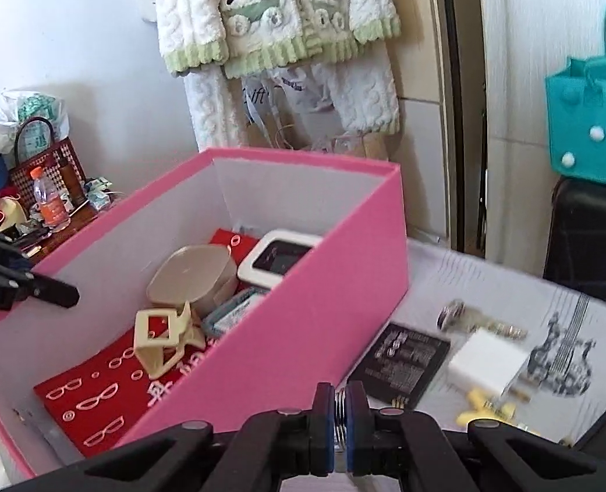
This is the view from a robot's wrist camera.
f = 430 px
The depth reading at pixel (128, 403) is 28.3 cm.
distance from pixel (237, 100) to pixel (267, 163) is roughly 67.7 cm
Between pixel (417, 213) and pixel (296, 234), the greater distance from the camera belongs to pixel (417, 213).
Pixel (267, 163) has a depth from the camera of 38.0 cm.
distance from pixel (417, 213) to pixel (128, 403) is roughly 123.7 cm
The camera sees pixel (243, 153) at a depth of 39.3 cm.
